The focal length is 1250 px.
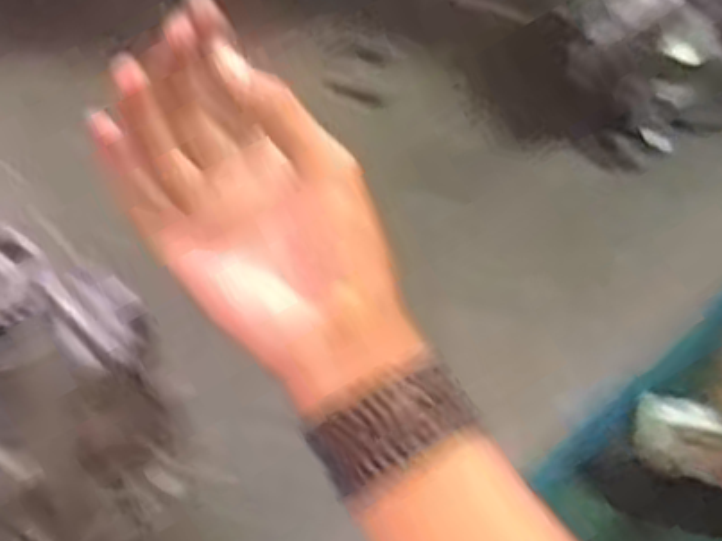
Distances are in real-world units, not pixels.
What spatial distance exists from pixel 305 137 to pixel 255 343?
8.8cm

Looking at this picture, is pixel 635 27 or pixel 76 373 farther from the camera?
pixel 635 27

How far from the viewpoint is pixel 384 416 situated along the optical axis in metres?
0.506

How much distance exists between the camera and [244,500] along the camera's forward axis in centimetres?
62.8

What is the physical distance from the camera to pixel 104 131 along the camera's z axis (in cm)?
53.5

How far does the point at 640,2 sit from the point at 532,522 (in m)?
0.426

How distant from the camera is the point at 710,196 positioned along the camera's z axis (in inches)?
34.39

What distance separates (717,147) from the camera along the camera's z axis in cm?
86.0

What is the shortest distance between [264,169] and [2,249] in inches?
4.76

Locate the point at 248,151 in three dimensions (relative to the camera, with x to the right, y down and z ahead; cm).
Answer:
(-5.0, -5.3, 56.4)

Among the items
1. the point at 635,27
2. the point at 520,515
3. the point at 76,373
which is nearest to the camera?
the point at 520,515

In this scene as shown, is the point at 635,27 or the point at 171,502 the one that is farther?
the point at 635,27

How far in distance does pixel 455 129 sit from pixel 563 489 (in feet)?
1.421

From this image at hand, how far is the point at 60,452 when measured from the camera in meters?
0.593

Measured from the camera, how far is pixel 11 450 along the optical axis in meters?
0.584

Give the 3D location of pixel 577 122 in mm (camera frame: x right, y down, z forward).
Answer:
(151, -103, 877)

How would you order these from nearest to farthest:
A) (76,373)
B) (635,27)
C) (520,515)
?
1. (520,515)
2. (76,373)
3. (635,27)

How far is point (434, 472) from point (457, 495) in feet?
0.043

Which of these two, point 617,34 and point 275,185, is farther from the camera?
point 617,34

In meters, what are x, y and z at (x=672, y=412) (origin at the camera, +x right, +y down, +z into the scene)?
(0.278, 0.127, 1.114)

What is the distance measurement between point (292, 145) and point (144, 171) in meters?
0.081

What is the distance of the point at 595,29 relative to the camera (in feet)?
2.757

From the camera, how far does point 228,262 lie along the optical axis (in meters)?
0.526
